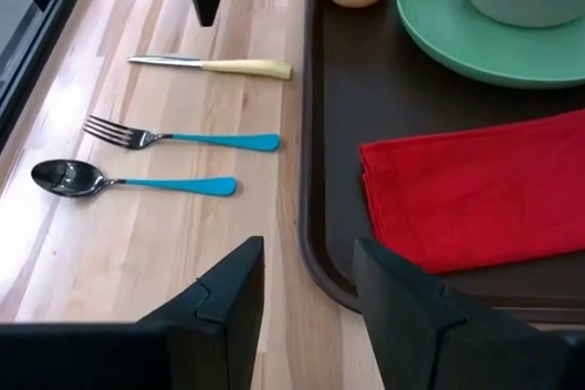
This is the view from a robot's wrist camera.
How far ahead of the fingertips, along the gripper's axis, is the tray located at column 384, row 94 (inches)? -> 11.1
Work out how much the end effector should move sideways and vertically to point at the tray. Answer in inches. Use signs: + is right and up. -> 3.7, 1.0
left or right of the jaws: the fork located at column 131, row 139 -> left
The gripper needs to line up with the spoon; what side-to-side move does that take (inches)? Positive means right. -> -8.4
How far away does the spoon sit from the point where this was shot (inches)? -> 13.6
